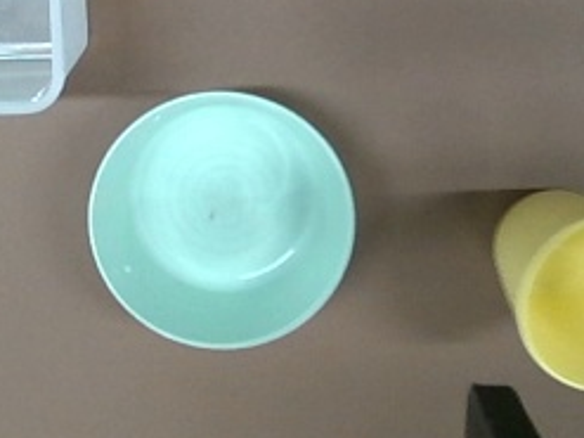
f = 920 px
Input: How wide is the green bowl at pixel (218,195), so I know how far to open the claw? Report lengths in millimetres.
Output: 122 millimetres.
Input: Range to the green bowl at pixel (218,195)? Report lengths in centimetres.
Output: 45.6 centimetres.
